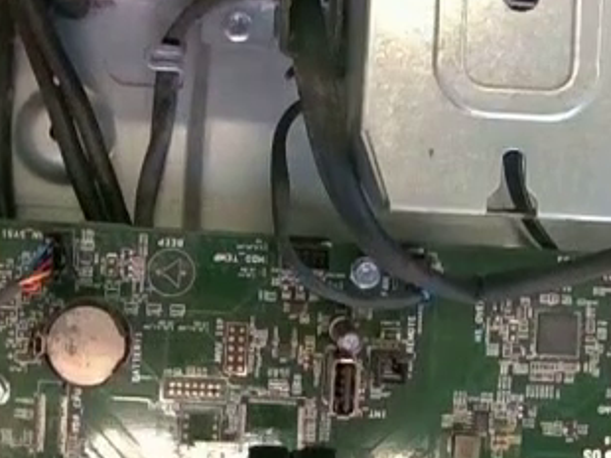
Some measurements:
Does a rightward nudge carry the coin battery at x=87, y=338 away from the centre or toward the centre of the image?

Toward the centre.

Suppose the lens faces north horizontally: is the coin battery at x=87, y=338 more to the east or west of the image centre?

West.

